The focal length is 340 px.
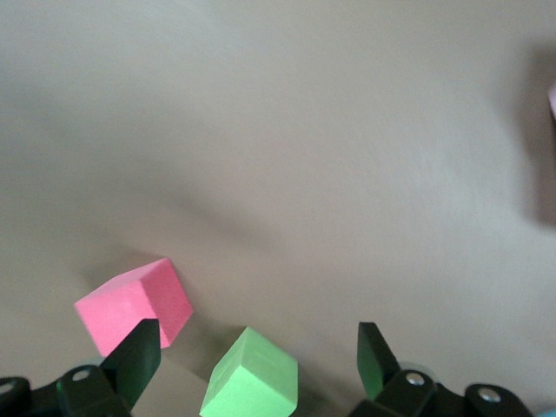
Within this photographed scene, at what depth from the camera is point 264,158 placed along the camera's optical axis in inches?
11.50

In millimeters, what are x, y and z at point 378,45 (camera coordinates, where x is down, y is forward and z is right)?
(-134, 269, 79)

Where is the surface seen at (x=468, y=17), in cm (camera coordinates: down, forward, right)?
(-15.2, 26.1, 14.7)

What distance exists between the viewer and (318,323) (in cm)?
31.7

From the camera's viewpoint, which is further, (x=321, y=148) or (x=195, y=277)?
(x=195, y=277)

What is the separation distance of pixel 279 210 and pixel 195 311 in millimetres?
128

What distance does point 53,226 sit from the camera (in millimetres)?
318

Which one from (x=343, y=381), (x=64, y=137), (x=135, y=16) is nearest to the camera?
(x=135, y=16)

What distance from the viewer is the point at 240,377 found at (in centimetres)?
26.3

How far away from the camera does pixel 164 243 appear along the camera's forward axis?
0.313m

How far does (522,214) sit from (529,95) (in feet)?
0.318

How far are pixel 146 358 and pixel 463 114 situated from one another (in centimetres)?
28.4

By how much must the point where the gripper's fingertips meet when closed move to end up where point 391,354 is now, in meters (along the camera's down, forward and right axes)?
(-0.011, -0.043, 0.050)

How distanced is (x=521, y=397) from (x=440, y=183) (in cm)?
22.1

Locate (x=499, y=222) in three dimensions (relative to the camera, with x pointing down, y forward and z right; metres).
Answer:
(0.009, 0.288, 0.188)

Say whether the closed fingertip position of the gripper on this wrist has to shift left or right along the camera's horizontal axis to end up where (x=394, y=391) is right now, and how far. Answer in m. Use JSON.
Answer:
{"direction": "right", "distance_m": 0.044}

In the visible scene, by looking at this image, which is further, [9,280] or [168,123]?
[9,280]

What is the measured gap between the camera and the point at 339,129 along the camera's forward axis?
283 millimetres

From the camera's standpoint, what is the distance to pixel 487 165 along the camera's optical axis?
280 millimetres

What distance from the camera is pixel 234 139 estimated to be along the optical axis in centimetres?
29.1

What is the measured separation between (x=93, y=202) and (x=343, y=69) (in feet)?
0.828

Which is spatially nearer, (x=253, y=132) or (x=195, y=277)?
(x=253, y=132)

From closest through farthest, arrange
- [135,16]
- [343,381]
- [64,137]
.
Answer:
[135,16]
[64,137]
[343,381]

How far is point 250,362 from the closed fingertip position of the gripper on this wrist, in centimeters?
12.7

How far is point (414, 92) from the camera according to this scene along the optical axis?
0.898 ft

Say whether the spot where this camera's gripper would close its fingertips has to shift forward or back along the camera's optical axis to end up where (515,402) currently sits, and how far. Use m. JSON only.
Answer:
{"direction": "back", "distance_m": 0.071}

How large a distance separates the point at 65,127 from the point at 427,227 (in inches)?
13.13
